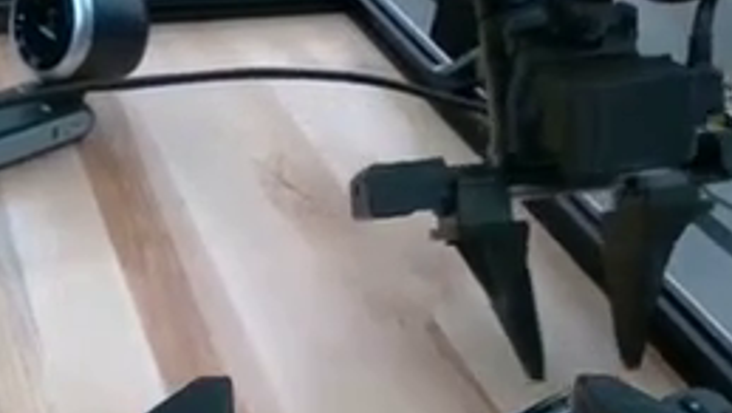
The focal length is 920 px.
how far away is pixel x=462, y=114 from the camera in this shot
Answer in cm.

Estimated at 57.3cm.

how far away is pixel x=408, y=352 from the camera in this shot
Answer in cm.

Estimated at 40.8cm.

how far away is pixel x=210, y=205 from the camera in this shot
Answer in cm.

Estimated at 47.3cm.

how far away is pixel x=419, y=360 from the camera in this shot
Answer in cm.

Estimated at 40.5cm.

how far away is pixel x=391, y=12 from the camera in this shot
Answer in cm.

Estimated at 66.7cm.

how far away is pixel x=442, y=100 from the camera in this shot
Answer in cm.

Estimated at 57.0cm.

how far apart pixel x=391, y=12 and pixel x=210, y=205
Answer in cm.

About 25.8cm.

